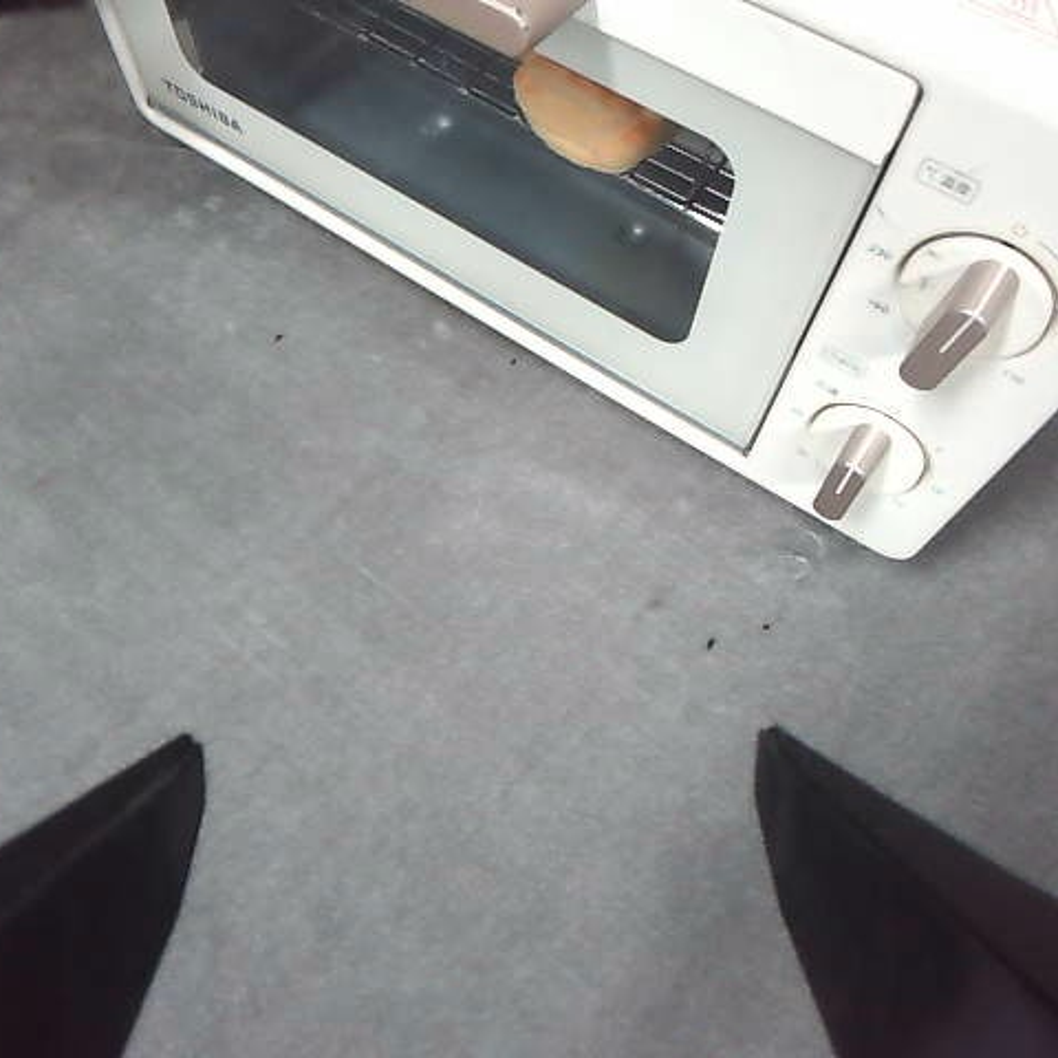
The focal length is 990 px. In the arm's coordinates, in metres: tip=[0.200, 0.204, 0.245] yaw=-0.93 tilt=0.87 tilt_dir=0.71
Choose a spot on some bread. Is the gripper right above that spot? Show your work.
Bread: at (596, 126)
Where the gripper would land: (521, 952)
Gap right in the picture: about 0.028 m
Gap up in the picture: about 0.225 m
Picture right, in the arm's axes = (cos(yaw), sin(yaw)) = (cos(-0.93), sin(-0.93)) = (0.598, -0.802)
Picture up, in the arm's axes = (-sin(yaw), cos(yaw)) = (0.802, 0.598)
Move = gap right * picture right + gap up * picture up = 0.028 * (0.598, -0.802) + 0.225 * (0.802, 0.598) = (0.197, 0.112) m
Target = tip + move = (0.200, 0.204) + (0.197, 0.112) = (0.397, 0.316) m
Distance to move = sqrt(0.197^2 + 0.112^2) = 0.227 m
Lined up (within 0.02 m)? 0.227 >= 0.02, so no
